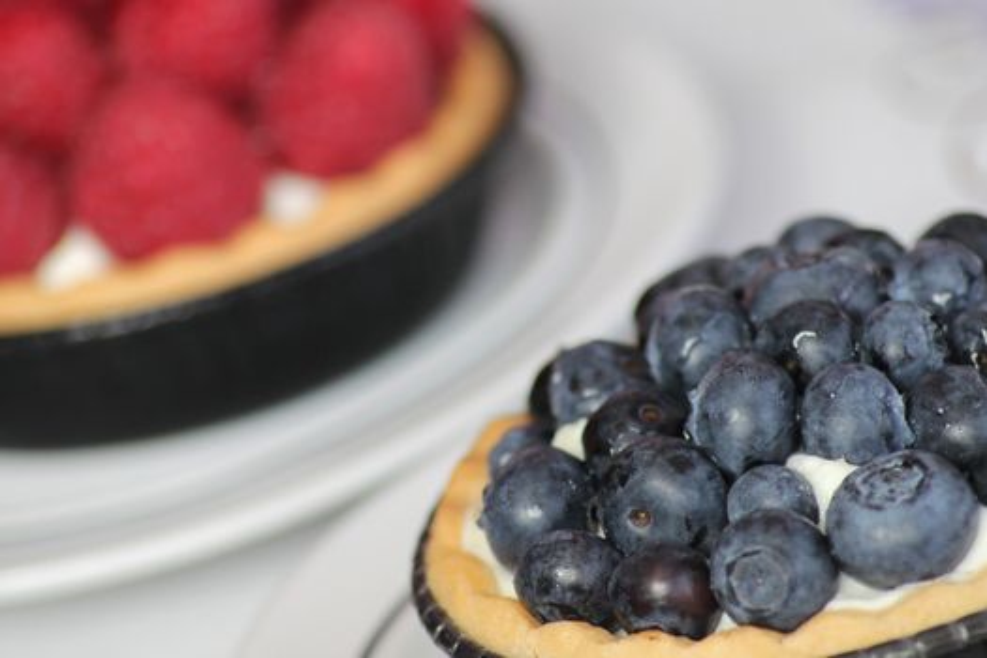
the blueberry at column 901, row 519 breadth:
0.5 inches
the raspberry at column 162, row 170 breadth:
0.8 inches
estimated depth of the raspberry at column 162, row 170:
12.7 inches
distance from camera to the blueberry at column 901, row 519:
9.3 inches
